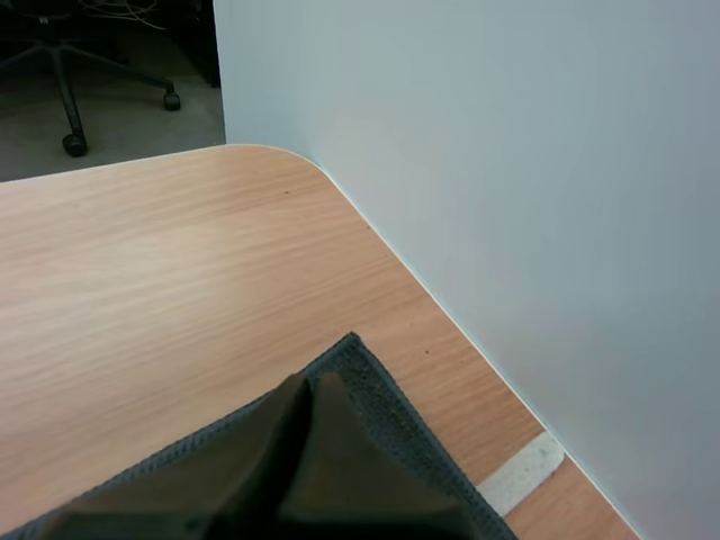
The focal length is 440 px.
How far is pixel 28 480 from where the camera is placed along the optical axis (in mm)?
122

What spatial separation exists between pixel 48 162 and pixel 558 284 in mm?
1458

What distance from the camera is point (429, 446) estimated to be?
0.138 m

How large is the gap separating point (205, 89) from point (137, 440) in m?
1.717

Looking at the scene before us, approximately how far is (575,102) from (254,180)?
162 millimetres

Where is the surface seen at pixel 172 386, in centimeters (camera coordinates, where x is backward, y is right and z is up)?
(-14.8, -6.5, -3.8)

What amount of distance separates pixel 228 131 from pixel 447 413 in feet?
0.976

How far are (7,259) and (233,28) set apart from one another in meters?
0.199

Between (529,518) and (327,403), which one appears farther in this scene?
(529,518)

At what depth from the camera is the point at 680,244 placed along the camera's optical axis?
0.338 ft

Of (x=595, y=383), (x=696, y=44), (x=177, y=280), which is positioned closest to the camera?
(x=696, y=44)

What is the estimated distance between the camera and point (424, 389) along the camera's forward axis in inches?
6.41

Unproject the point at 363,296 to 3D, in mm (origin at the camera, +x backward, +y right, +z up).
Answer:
(-188, 0, -10)

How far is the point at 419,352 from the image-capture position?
17.4 centimetres

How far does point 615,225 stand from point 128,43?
213.4 centimetres

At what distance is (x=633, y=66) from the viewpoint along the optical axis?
9.9 cm

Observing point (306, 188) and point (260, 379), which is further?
point (306, 188)

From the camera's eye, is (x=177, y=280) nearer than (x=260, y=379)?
No

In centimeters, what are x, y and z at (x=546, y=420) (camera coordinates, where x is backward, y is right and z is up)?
(-16.1, 6.7, -5.4)

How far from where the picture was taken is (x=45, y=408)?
5.35 inches

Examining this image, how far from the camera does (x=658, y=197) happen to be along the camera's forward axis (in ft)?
0.340

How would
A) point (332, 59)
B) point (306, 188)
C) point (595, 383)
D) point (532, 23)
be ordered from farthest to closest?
point (306, 188) > point (332, 59) > point (595, 383) > point (532, 23)

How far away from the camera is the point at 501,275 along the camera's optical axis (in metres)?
0.157
